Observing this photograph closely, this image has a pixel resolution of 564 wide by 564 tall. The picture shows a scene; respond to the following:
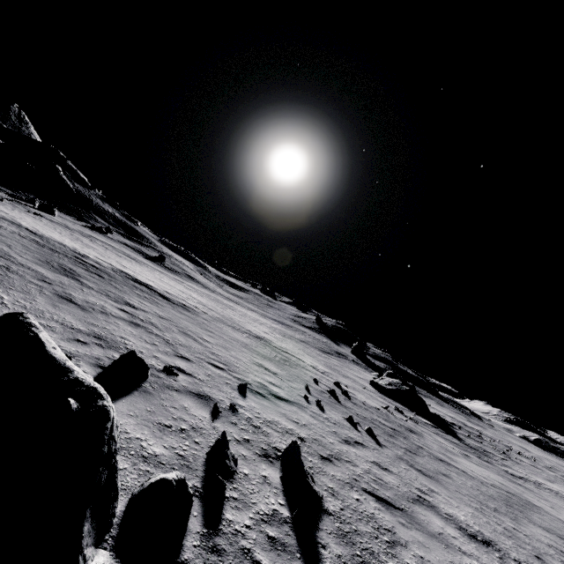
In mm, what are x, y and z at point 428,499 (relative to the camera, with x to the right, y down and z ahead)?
(3626, 5368, 6969)

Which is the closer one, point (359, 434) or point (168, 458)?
point (168, 458)

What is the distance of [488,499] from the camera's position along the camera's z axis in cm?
952

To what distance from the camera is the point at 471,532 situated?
20.6 feet

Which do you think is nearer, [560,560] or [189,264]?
[560,560]

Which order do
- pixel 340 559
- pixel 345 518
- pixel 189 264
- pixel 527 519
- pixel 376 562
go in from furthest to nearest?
pixel 189 264
pixel 527 519
pixel 345 518
pixel 376 562
pixel 340 559

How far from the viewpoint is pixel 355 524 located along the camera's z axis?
4.44 meters

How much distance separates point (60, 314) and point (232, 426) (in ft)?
16.0

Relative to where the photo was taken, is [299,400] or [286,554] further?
[299,400]

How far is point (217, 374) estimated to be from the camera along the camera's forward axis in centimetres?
816

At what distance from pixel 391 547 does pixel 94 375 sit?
551cm

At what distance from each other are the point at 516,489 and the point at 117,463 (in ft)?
63.2

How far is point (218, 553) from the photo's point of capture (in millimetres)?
2820

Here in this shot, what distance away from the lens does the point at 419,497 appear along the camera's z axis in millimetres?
6805

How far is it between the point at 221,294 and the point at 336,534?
53.0 m

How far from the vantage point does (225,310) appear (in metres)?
27.5

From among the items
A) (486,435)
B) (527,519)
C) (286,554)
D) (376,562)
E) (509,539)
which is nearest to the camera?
(286,554)

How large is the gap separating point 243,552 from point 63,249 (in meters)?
17.4

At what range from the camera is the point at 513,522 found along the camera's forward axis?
845 cm

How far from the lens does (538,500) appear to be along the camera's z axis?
14117 millimetres

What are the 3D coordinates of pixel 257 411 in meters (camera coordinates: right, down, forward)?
(-0.60, 3.20, 6.99)

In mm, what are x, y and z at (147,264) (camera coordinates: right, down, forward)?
(-16158, -2066, 33906)

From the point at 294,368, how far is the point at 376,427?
5.27m
